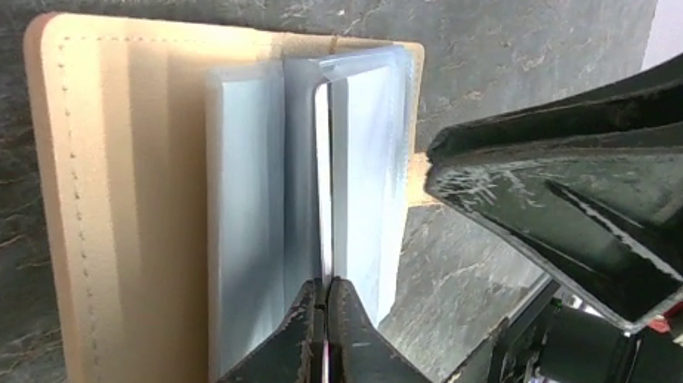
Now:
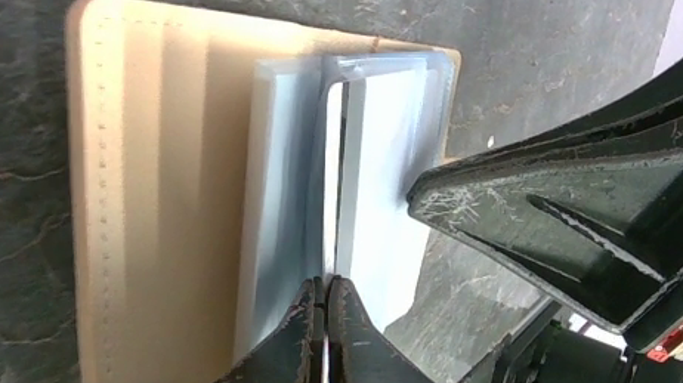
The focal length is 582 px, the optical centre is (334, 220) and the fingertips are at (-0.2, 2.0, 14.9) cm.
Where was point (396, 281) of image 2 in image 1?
[382, 281]
